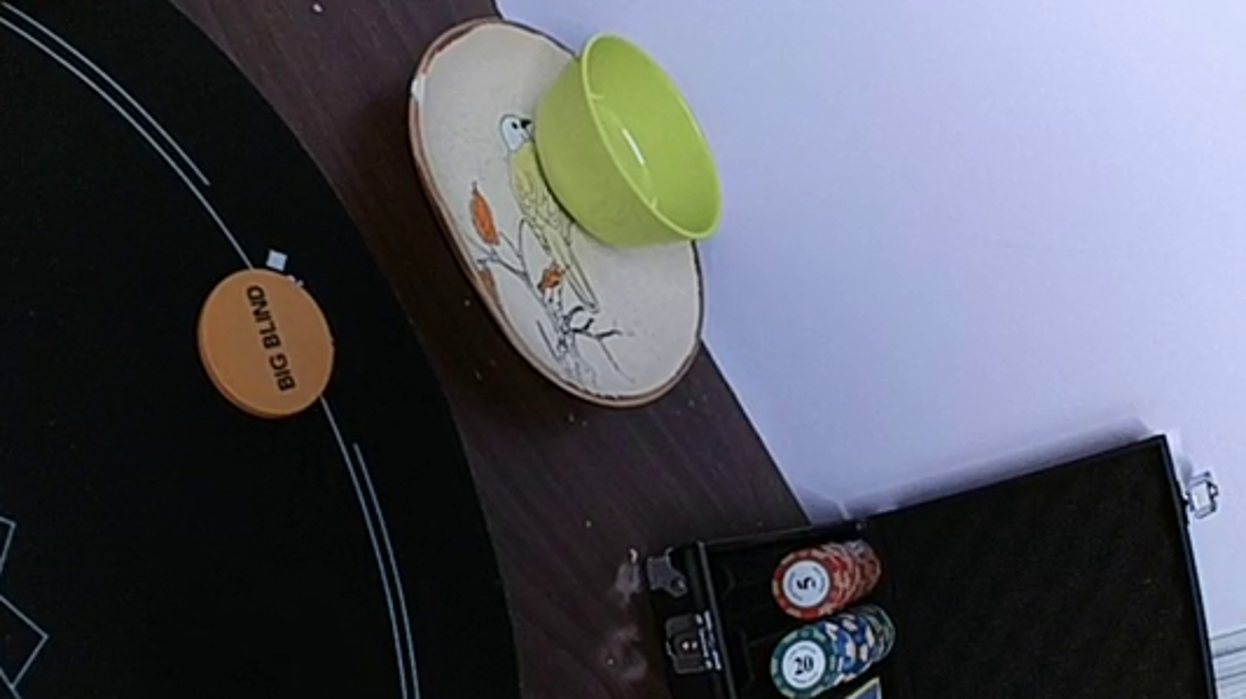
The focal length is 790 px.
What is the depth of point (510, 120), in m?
0.363
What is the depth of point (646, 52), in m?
0.387
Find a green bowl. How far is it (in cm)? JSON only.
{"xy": [625, 101], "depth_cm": 40.0}
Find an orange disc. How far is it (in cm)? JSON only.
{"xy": [267, 349], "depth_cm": 22.5}
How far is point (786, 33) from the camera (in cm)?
38.2
